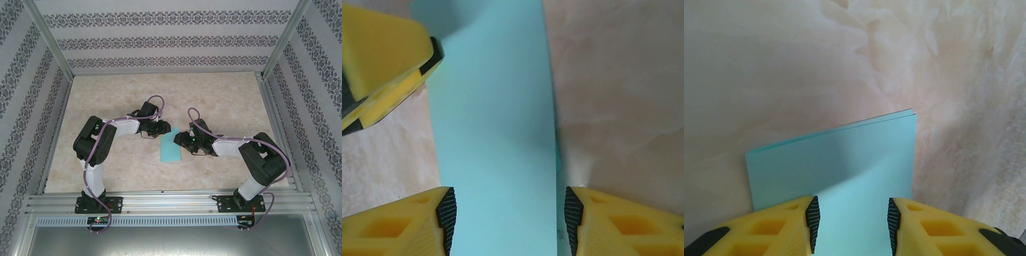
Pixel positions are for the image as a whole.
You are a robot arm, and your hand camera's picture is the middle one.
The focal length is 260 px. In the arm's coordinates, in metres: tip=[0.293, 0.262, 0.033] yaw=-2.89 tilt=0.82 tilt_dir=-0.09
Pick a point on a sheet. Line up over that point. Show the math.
Sheet: at (496, 105)
Going straight down, the gripper lands at: (548, 177)
Error right in the image ≈ -0.030 m
Error up in the image ≈ 0.026 m
Image right, in the arm's axes = (cos(yaw), sin(yaw)) = (cos(-2.89), sin(-2.89)) = (-0.969, -0.249)
Image up, in the arm's axes = (-sin(yaw), cos(yaw)) = (0.249, -0.969)
Move = error right · image right + error up · image up = -0.030 · (-0.969, -0.249) + 0.026 · (0.249, -0.969) = (0.036, -0.018) m
New position = tip + move = (0.293, 0.262) + (0.036, -0.018) = (0.329, 0.244) m
Length of the move = √(0.036² + (-0.018)²) = 0.040 m
Lined up before the move (within 0.02 m)? 0.040 ≥ 0.02, so no
